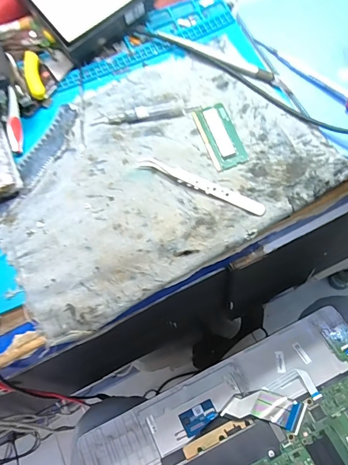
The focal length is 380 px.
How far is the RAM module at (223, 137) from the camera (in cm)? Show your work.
Opposite edges: (206, 107), (233, 167)
Real span across the view ≈ 6.0 cm
Span in the image = √((233 - 206)² + (167 - 107)²) = 66 px
Depth = focal length × real span / span in the image = 380 × 6.0 / 66 = 34.5 cm
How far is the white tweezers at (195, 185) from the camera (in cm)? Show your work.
Opposite edges: (142, 160), (265, 211)
Real span across the view ≈ 11.5 cm
Span in the image = √((265 - 142)² + (211 - 160)²) = 133 px
Depth = focal length × real span / span in the image = 380 × 11.5 / 133 = 32.9 cm
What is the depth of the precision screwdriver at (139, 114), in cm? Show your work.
Opposite edges: (93, 122), (201, 107)
Real span across the view ≈ 10.2 cm
Span in the image = √((201 - 93)² + (122 - 107)²) = 109 px
Depth = focal length × real span / span in the image = 380 × 10.2 / 109 = 35.6 cm
